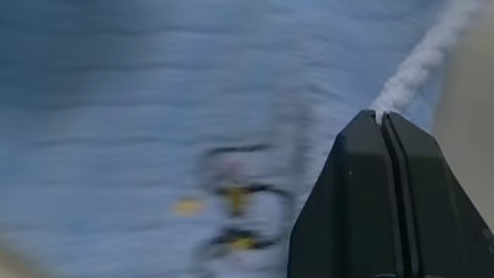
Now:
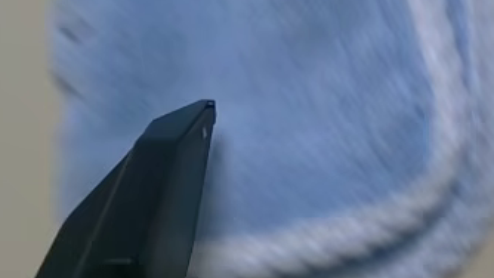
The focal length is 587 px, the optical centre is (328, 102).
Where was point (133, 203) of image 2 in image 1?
on the gripper
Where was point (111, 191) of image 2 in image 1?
on the gripper
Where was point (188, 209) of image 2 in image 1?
on the gripper
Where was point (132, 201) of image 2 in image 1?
on the gripper
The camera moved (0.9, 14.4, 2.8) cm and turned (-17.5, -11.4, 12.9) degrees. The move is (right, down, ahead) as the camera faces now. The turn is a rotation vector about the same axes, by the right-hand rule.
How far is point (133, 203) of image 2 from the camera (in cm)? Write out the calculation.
Same point in image 1: it moves with the camera, so can't triangulate
Depth ~ 9.0 cm
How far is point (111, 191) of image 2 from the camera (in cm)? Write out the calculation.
Same point in image 1: it moves with the camera, so can't triangulate
Depth ~ 9.3 cm
